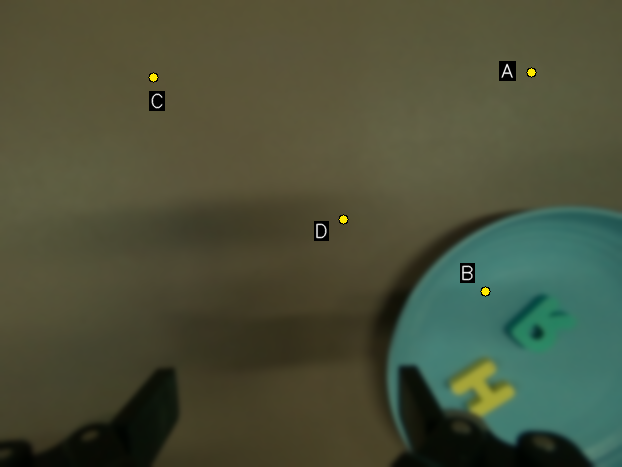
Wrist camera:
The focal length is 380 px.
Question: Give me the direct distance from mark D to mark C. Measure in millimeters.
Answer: 149

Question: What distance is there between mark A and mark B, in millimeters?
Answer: 134

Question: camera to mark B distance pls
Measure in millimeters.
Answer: 236

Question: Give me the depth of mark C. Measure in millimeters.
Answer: 233

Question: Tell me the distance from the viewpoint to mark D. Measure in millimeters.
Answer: 239

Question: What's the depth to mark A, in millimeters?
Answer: 221

